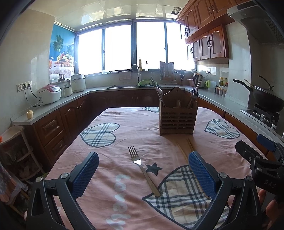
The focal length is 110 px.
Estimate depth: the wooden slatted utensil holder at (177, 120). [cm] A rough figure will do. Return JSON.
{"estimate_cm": 41}
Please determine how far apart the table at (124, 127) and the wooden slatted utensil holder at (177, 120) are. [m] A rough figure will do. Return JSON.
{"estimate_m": 0.24}
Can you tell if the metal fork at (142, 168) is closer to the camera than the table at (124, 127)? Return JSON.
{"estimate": true}
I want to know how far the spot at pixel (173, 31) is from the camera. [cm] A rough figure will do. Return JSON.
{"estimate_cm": 168}
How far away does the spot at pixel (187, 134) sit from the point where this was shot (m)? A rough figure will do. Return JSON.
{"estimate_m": 0.43}
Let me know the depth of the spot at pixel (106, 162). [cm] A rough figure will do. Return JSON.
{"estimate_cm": 30}
